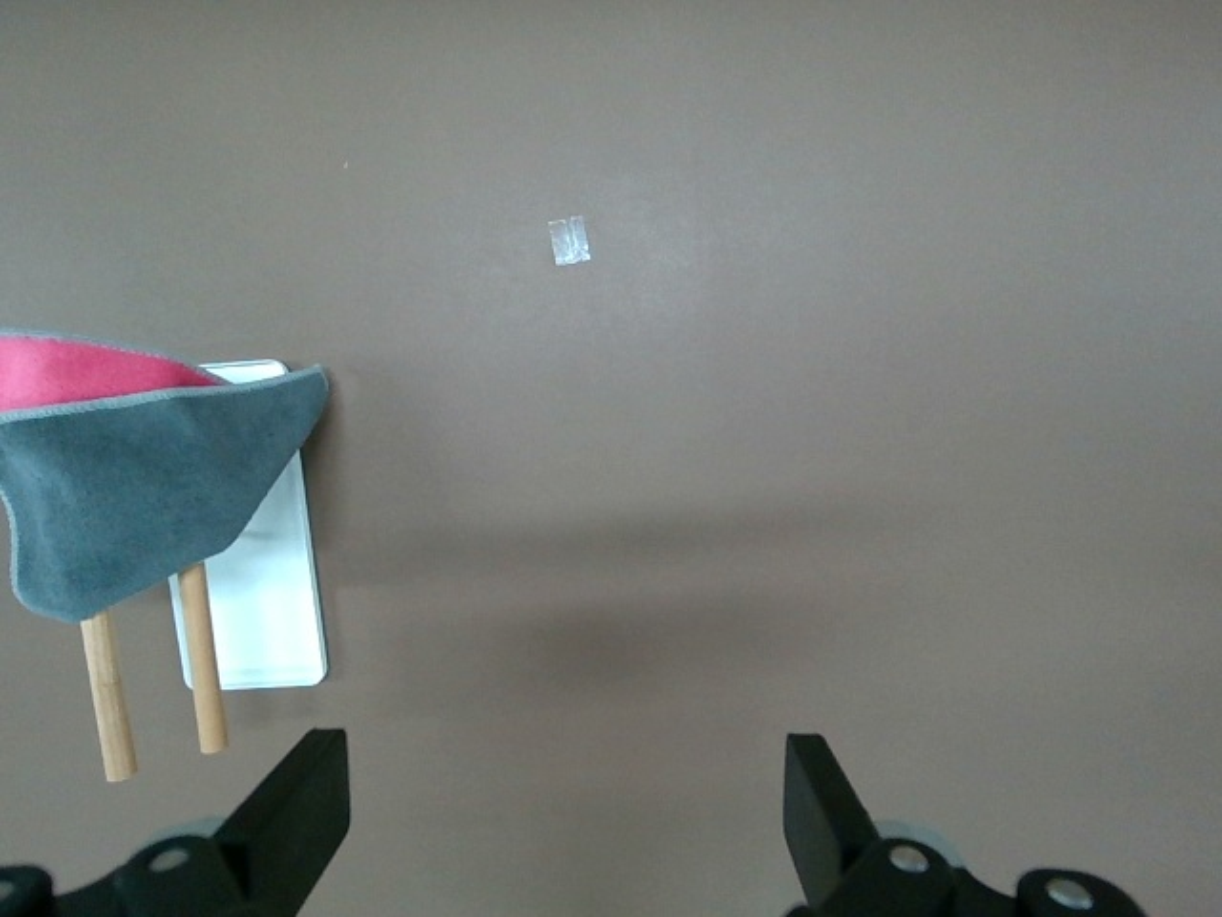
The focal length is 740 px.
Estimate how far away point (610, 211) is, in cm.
50.5
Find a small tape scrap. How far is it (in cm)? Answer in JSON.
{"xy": [568, 241], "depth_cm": 50.8}
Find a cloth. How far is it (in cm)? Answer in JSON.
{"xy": [136, 503], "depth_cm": 38.8}
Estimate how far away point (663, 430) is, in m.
0.524
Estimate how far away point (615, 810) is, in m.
0.563
